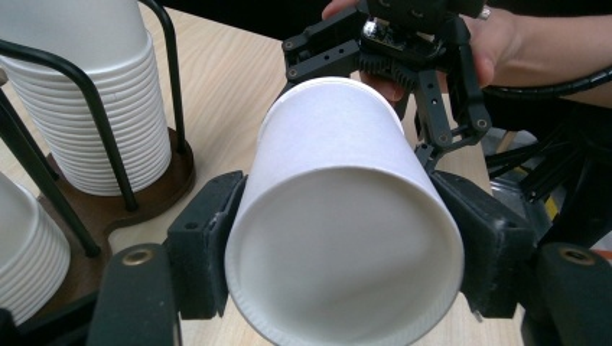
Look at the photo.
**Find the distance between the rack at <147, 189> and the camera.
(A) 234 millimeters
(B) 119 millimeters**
A

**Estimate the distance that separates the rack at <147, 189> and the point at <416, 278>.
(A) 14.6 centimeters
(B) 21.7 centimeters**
B

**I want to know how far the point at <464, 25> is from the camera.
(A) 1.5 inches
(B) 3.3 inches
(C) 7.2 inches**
C

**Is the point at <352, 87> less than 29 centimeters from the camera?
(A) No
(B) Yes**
B

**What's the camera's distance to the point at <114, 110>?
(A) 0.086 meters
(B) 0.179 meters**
B

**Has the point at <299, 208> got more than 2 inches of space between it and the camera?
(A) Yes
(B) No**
A

